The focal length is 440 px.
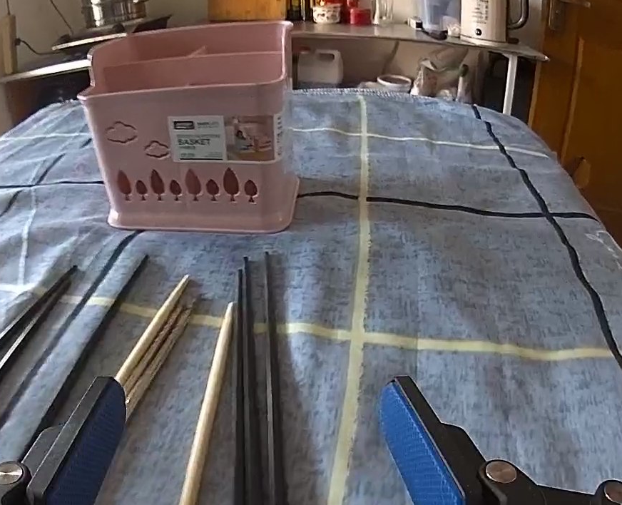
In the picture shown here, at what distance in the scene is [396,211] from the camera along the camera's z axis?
0.338 meters

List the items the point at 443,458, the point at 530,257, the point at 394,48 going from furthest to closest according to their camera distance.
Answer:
the point at 394,48, the point at 530,257, the point at 443,458

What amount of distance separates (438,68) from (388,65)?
0.882 feet

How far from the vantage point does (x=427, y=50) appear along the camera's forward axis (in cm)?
146.9

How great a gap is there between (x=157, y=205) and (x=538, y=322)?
0.903ft

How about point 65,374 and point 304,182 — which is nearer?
point 65,374

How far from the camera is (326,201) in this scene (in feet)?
1.145

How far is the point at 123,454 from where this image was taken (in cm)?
16.8

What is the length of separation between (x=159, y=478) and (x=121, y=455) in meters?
0.023

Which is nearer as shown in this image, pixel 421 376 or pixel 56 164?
pixel 421 376

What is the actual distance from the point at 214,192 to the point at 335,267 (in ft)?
0.349

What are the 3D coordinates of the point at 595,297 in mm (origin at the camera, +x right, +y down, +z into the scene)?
(194, 27, 250)

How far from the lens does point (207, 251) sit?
293mm

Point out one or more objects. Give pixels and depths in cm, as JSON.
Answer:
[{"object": "worktop", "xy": [466, 292], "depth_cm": 25.7}, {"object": "pink basket", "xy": [192, 149], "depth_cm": 28.7}, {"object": "pale wooden chopstick", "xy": [196, 443], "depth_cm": 17.3}]

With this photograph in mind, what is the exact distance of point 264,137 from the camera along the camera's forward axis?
0.916 ft

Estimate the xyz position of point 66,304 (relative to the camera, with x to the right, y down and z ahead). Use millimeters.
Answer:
(-154, 32, 246)

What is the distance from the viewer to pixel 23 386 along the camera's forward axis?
0.630 ft

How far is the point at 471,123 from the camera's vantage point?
1.710ft
